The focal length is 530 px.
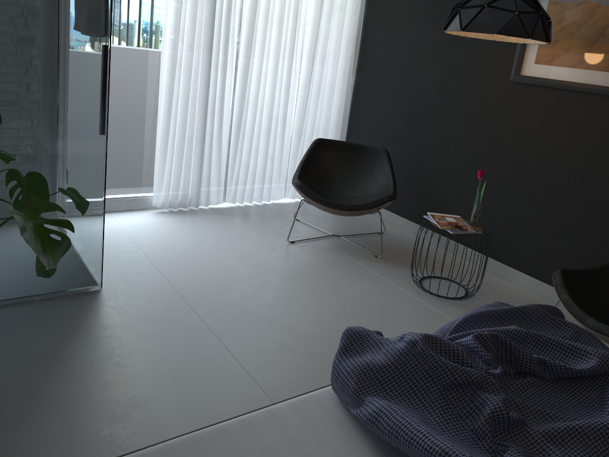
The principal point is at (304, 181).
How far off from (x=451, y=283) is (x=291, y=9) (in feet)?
8.15

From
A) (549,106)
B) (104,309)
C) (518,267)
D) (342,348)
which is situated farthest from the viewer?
(518,267)

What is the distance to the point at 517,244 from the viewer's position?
3574 millimetres

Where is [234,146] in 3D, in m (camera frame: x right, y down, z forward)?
(-0.58, -0.29, 4.32)

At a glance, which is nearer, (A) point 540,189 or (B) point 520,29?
(B) point 520,29

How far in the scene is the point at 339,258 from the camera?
12.0 feet

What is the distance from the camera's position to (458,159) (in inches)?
155

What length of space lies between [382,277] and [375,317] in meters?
0.56

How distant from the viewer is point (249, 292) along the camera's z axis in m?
2.99

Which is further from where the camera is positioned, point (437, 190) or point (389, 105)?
point (389, 105)

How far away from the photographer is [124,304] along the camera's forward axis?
268cm

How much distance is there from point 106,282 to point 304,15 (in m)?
2.66

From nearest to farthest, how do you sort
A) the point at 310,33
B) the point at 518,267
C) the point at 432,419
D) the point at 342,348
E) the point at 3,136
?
the point at 432,419 → the point at 342,348 → the point at 3,136 → the point at 518,267 → the point at 310,33

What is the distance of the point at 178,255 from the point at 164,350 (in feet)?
3.46

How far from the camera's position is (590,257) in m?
3.18

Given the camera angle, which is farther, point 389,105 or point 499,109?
point 389,105

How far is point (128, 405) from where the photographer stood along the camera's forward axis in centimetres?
198

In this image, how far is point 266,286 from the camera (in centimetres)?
309

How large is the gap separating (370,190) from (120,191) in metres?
1.92

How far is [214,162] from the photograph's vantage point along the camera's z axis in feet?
14.0

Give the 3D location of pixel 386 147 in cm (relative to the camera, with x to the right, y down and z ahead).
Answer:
(71, -30, 456)

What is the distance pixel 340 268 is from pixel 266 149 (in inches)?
56.6

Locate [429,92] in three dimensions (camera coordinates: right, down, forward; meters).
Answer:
(0.99, -0.70, 4.14)
